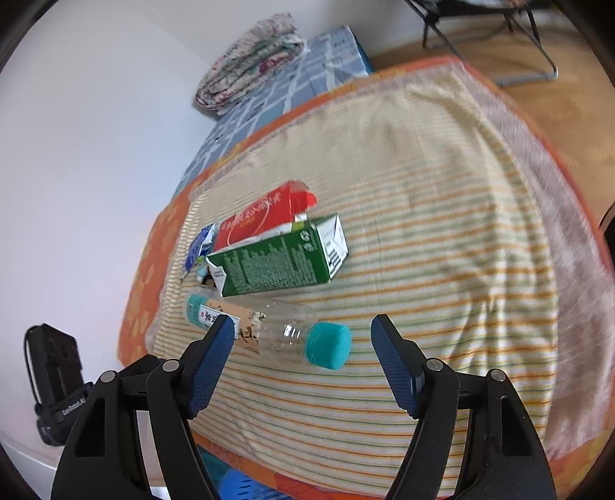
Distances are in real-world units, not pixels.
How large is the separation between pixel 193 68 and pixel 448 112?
1789 millimetres

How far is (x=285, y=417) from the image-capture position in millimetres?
173

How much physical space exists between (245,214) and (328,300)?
16.2 centimetres

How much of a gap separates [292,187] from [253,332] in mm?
161

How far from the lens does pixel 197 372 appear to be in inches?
2.68

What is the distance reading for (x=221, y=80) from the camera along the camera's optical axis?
3.380 feet

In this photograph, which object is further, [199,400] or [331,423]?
[331,423]

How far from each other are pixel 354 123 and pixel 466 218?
0.688 ft

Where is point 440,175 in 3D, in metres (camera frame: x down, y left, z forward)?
(-0.073, -0.126, 0.182)

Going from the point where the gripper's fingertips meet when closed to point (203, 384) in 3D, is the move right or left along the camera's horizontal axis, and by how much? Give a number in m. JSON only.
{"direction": "left", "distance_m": 0.037}

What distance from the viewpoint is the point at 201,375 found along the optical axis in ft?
0.230

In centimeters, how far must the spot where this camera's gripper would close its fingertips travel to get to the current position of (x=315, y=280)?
3.7

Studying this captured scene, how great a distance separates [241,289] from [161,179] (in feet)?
3.593

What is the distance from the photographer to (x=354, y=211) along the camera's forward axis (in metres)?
0.224

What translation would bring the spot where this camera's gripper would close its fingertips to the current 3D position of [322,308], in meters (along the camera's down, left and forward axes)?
(0.009, -0.015, 0.071)

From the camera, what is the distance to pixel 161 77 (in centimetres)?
95.6

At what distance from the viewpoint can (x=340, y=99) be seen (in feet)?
1.109

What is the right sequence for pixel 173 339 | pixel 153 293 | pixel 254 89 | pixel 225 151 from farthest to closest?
pixel 254 89 > pixel 225 151 > pixel 153 293 > pixel 173 339

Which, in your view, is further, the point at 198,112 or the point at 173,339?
the point at 198,112

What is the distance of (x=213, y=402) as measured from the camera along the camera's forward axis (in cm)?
22.8

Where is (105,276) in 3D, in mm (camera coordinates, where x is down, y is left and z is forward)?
(82, 791, 698)

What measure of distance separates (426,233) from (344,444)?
179 mm

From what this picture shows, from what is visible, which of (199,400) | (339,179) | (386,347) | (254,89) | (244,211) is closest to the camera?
(199,400)

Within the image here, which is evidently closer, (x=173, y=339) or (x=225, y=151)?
(x=173, y=339)

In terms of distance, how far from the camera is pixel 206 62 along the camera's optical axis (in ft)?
4.109

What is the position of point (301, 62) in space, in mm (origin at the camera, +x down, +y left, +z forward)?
(-907, 7, 838)

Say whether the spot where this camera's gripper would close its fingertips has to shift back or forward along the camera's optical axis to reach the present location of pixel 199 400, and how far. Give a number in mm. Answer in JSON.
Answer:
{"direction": "back", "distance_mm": 65}
